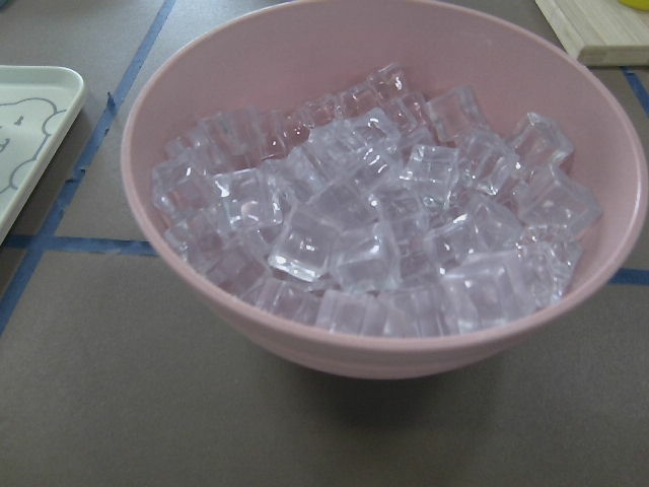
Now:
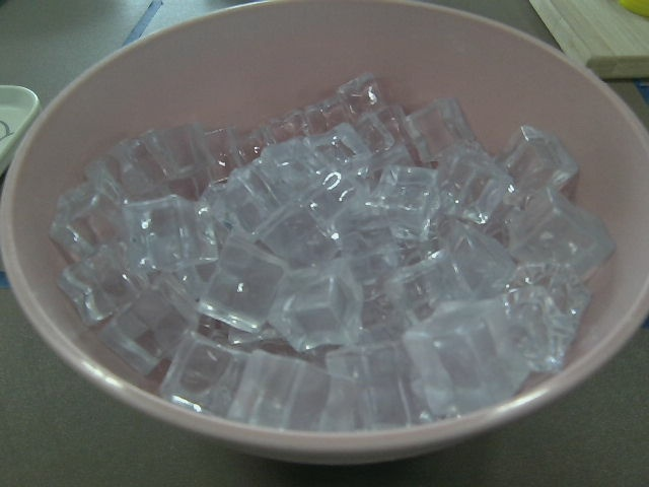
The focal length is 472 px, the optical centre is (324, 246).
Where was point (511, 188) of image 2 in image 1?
[518, 164]
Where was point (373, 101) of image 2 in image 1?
[399, 88]
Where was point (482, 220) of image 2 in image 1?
[493, 192]
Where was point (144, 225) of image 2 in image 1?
[227, 194]
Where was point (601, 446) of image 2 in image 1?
[588, 377]
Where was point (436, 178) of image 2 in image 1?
[457, 156]
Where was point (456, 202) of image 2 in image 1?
[473, 177]
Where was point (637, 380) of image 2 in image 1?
[617, 326]
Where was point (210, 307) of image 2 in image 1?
[281, 260]
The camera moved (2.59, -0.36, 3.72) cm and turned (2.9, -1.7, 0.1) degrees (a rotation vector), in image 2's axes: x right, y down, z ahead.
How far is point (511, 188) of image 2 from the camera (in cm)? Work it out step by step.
Same point in image 1: (518, 164)
Lens distortion: small
With the camera's turn undone = (518, 164) rotated by (-2.9, 1.7, -0.1) degrees = (533, 187)
Disparity in x = 533 - 511 = 22 px
Pixels from centre = 533 - 324 = 209 px
Depth = (focal length · move right - pixels from centre · move ahead) / disparity = (472 · 2.59 - 209 · 3.72) / 22 = (1222.48 - 777.48) / 22 = 445 / 22 = 20.2 cm
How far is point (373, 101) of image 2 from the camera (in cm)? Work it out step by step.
Same point in image 1: (399, 88)
Lens distortion: small
With the camera's turn undone = (399, 88) rotated by (-2.9, 1.7, -0.1) degrees = (412, 113)
Disparity in x = 412 - 373 = 39 px
Pixels from centre = 412 - 324 = 88 px
Depth = (focal length · move right - pixels from centre · move ahead) / disparity = (472 · 2.59 - 88 · 3.72) / 39 = (1222.48 - 327.36) / 39 = 895.12 / 39 = 23.0 cm
